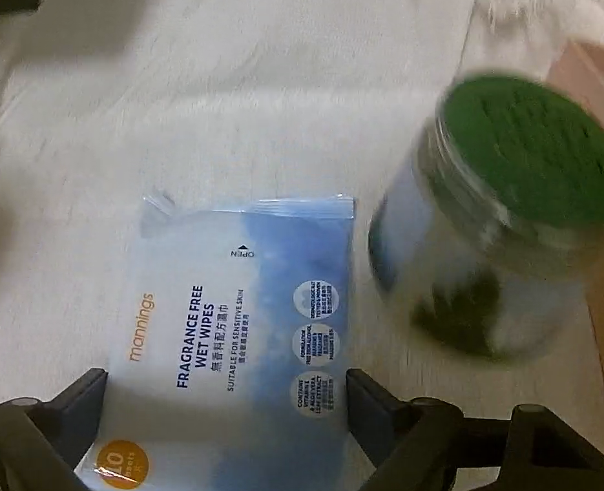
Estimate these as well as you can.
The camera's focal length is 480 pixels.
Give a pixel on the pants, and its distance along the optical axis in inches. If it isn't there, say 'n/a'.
n/a

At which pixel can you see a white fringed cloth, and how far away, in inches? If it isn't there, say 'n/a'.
(219, 53), 9 inches

